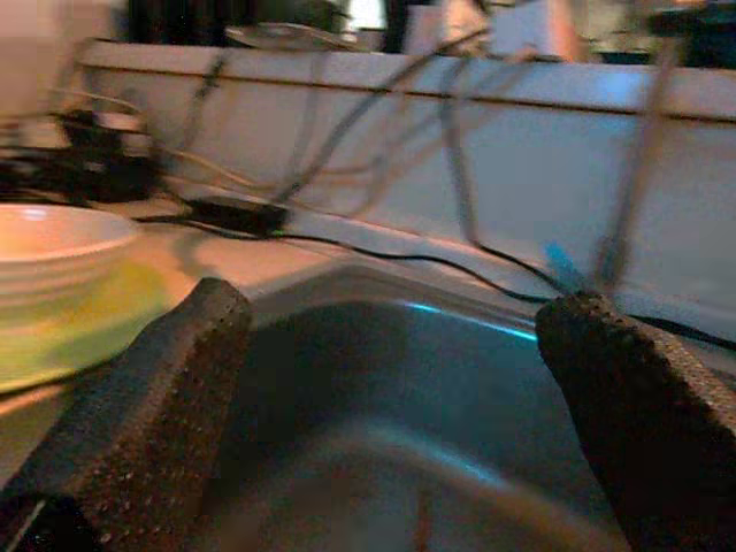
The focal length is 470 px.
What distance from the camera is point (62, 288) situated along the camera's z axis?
28.7 centimetres

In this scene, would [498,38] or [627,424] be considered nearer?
[627,424]

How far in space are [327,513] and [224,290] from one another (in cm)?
39.6

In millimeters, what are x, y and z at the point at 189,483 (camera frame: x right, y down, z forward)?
(-26, 32, 68)

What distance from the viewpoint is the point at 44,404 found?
10.00 inches

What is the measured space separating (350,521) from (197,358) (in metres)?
0.408

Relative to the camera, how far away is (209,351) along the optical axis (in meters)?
0.076

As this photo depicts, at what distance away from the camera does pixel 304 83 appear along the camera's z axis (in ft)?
1.880

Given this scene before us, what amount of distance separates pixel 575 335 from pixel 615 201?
39.2 cm

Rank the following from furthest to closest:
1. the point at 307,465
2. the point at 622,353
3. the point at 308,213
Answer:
the point at 308,213
the point at 307,465
the point at 622,353

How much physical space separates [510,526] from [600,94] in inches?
15.74

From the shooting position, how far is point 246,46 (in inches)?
23.97

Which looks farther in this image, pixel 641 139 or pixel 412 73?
pixel 412 73

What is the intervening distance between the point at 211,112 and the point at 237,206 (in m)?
0.164

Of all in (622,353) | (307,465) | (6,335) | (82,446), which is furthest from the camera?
(307,465)

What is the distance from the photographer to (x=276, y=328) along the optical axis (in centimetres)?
40.3

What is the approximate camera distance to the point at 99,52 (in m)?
0.800

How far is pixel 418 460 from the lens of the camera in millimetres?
477

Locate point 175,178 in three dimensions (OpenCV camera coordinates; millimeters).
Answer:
(-310, -146, 748)

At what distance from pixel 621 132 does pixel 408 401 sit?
0.329 metres

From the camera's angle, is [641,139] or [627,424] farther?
[641,139]

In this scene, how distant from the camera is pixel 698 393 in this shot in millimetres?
62

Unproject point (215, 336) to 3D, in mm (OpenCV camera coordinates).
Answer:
(-26, 12, 79)
